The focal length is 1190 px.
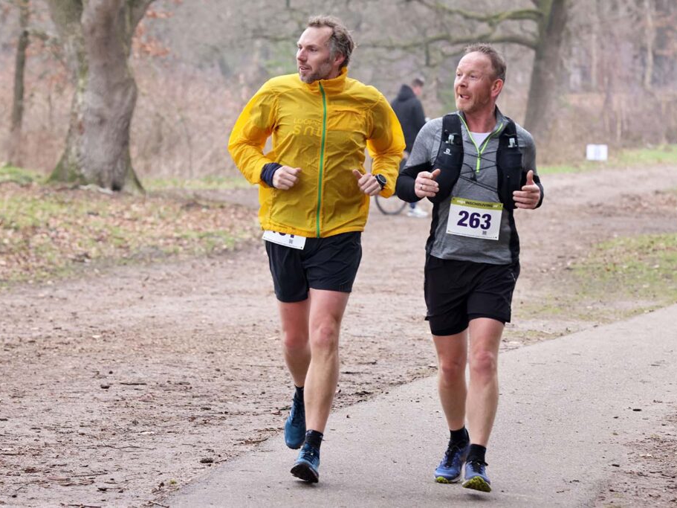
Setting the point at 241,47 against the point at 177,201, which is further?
the point at 241,47

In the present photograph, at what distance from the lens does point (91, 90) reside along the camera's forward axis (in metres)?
20.8

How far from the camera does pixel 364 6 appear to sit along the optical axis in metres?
37.1

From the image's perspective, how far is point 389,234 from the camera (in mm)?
18538

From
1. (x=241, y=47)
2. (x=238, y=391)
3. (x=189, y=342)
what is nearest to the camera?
(x=238, y=391)

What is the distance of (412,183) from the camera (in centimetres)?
547

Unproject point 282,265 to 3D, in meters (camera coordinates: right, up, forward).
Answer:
(-0.27, -0.05, 5.73)

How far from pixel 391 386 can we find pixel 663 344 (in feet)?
8.61

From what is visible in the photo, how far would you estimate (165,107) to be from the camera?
27864 mm

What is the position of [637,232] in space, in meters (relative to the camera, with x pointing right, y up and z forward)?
(4.89, 0.35, 19.36)

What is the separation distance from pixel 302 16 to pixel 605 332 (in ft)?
91.1

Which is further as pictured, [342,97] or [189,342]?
[189,342]

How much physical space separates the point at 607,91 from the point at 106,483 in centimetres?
4409

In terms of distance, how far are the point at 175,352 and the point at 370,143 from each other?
144 inches

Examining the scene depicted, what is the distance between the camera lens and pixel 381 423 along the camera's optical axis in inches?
261

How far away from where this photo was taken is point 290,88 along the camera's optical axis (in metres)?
5.69

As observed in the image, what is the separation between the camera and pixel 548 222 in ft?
68.2

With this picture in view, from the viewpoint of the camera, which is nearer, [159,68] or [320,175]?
[320,175]

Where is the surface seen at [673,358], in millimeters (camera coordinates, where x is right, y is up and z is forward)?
(2480, -770, 8752)

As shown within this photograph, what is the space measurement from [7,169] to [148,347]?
16.4 m

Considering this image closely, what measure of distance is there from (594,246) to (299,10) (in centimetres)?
2078

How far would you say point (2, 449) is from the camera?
20.0 feet

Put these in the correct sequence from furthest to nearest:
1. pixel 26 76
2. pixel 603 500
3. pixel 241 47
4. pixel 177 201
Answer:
pixel 241 47
pixel 26 76
pixel 177 201
pixel 603 500
